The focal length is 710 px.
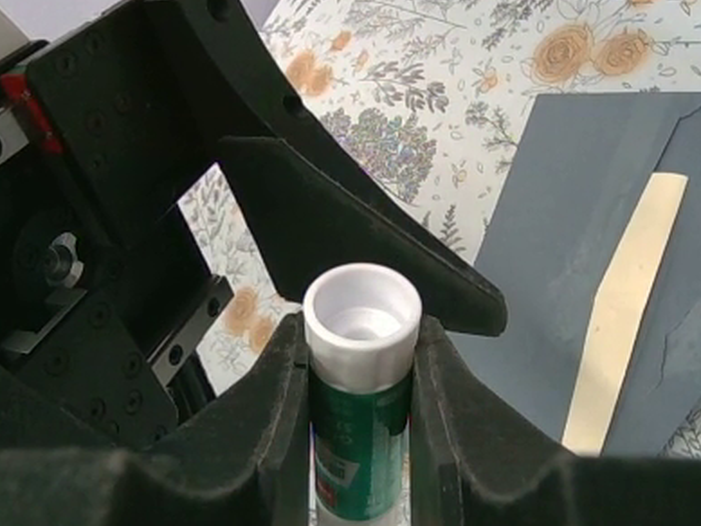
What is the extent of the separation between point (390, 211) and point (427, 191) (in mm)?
273

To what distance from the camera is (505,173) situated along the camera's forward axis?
40.9 cm

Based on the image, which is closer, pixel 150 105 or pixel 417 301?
pixel 417 301

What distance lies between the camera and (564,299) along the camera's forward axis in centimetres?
35.2

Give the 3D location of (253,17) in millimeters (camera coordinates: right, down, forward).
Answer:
(-103, -263, 750)

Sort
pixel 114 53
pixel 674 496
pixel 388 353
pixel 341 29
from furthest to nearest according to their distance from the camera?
pixel 341 29 > pixel 114 53 > pixel 388 353 > pixel 674 496

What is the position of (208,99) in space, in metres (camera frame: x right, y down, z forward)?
(-0.037, -0.042, 0.183)

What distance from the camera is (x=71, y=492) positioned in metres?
0.033

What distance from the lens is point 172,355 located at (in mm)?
203

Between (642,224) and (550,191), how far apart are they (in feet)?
0.198

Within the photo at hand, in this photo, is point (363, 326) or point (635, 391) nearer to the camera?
point (363, 326)

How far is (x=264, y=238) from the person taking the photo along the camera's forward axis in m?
0.210

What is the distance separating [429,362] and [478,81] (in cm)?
36.9

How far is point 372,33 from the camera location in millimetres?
563

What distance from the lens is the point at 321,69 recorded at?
1.966ft

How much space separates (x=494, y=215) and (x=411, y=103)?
0.130 m

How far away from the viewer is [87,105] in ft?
0.536

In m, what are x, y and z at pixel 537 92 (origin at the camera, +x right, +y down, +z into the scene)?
(0.111, -0.101, 0.413)

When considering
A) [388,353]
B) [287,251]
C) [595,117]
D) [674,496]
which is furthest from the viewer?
[595,117]

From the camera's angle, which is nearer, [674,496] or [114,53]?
[674,496]

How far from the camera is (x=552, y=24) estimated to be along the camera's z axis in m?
0.424

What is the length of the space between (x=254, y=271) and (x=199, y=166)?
14.57 inches

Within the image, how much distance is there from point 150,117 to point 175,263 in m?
0.051
